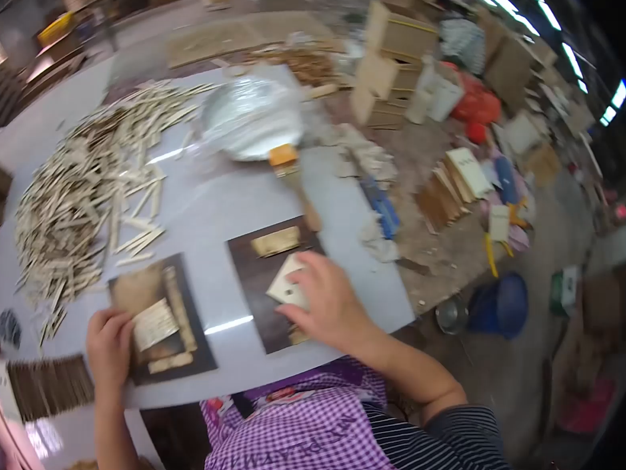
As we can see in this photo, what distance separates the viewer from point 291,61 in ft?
1.870

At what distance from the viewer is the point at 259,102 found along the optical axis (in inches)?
15.79

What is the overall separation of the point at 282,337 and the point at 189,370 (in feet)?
0.520

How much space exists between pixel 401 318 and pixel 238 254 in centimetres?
29.7

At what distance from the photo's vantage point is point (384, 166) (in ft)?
1.549

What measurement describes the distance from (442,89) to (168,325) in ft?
2.599

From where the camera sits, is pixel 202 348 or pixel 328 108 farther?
pixel 328 108

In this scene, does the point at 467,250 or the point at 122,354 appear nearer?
the point at 122,354

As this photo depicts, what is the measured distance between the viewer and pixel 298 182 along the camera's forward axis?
40.0cm

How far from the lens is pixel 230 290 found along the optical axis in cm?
35.2

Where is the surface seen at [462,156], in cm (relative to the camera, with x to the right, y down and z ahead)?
(26.9, -13.7, 36.1)

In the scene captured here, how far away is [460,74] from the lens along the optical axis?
50.6cm

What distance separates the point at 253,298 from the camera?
352 millimetres

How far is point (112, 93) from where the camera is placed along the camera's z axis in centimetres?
46.0

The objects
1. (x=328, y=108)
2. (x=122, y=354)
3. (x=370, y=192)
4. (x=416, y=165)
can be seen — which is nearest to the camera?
(x=122, y=354)

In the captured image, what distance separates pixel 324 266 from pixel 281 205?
0.143m

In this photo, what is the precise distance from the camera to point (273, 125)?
0.401 m

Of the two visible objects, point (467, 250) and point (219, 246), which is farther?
point (467, 250)

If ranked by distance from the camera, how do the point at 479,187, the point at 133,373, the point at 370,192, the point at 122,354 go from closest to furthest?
1. the point at 122,354
2. the point at 133,373
3. the point at 479,187
4. the point at 370,192

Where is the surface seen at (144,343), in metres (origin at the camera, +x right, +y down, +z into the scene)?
(-0.256, 0.170, 0.287)

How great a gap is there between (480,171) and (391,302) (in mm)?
285

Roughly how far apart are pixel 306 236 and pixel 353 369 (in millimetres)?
272

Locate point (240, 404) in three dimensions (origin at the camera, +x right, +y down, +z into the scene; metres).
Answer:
(-0.120, 0.304, 0.350)
